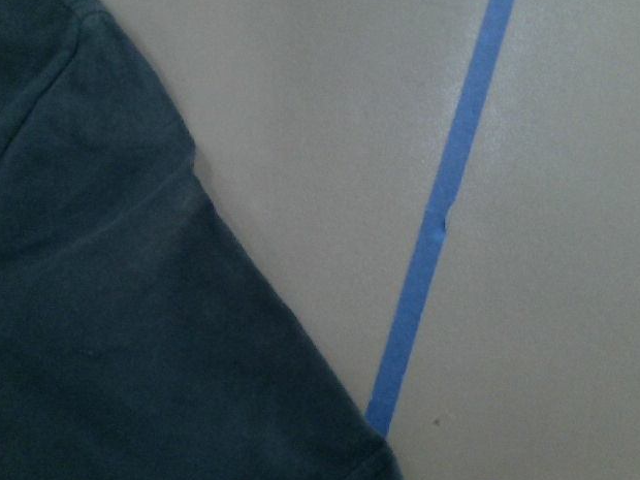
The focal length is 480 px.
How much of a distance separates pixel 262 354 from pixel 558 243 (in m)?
0.12

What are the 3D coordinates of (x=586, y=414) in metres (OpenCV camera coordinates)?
(0.098, 0.064, 0.175)

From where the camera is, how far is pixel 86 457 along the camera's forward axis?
18.3 cm

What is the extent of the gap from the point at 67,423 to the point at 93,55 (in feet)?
0.49

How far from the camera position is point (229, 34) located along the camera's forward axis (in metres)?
0.21

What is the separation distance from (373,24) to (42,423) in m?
0.21

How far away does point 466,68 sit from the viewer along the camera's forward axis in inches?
7.78

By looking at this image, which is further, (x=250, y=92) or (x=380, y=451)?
(x=250, y=92)

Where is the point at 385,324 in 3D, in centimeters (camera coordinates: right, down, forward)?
(2.5, 3.3, 18.5)

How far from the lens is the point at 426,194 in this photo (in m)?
0.19

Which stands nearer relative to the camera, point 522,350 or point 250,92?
point 522,350

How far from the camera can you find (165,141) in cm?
19.9

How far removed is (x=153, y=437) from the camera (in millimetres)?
183

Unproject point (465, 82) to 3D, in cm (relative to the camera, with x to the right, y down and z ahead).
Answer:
(6.0, -6.5, 19.6)

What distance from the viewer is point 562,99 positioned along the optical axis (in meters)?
0.19

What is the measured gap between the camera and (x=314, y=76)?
0.660ft

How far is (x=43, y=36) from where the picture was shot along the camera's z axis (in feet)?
0.68

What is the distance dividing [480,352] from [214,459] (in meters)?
0.11

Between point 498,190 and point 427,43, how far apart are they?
0.225 feet

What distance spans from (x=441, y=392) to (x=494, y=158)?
0.309ft
